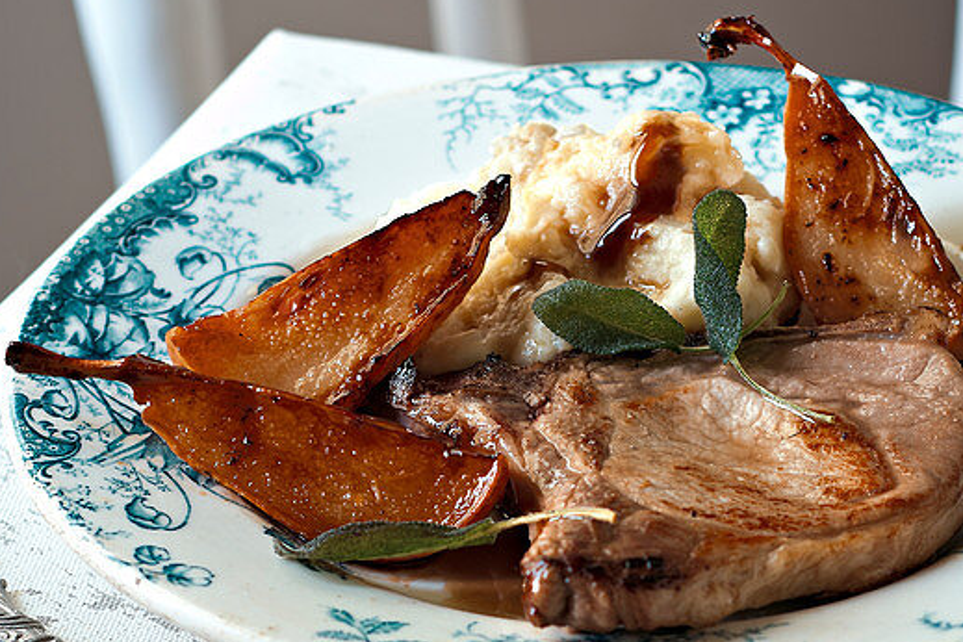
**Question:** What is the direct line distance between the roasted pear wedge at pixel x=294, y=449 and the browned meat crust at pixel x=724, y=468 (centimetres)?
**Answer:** 9 centimeters

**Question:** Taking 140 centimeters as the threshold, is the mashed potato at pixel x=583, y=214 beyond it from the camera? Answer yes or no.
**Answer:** no

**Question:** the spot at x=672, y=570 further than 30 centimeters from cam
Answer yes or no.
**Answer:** yes

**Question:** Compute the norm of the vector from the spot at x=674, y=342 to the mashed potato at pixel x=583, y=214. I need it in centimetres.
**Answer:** 6 centimeters

